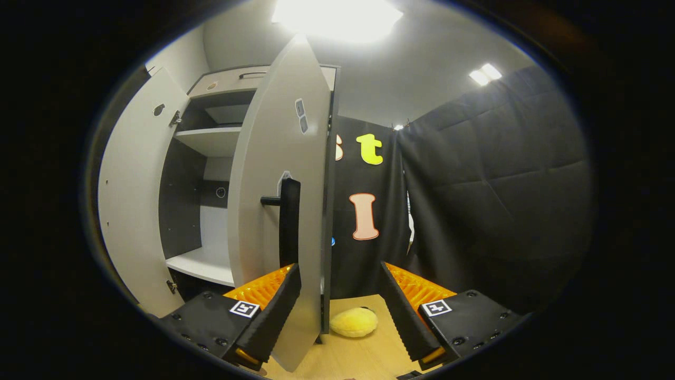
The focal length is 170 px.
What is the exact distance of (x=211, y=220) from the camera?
287 millimetres

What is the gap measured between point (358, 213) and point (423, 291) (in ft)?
1.480

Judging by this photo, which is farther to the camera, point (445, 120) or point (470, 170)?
point (445, 120)

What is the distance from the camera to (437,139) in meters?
0.477

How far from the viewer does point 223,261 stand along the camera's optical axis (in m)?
0.245

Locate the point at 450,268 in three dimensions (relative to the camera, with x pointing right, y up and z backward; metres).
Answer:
(0.342, -0.257, -0.381)

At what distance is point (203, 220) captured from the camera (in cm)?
28.1

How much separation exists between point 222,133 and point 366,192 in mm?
467

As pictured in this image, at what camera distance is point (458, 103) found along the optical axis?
38.2 cm

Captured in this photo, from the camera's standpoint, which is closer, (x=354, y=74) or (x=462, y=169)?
(x=462, y=169)

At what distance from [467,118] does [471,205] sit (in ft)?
1.002

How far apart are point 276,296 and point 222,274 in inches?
7.63

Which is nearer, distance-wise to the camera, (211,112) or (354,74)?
(211,112)

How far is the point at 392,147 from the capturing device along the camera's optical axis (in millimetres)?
669

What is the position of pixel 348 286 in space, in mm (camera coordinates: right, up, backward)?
(36, -348, -481)

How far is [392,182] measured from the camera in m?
0.614

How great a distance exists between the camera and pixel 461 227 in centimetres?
38.0

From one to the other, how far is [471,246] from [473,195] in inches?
6.32

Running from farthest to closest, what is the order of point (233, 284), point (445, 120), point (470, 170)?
1. point (445, 120)
2. point (470, 170)
3. point (233, 284)

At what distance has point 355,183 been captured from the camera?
0.561 meters

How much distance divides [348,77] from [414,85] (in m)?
0.423

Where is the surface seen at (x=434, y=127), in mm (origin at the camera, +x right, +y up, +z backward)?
(349, 270, -490)

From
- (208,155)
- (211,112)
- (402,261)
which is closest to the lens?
(211,112)
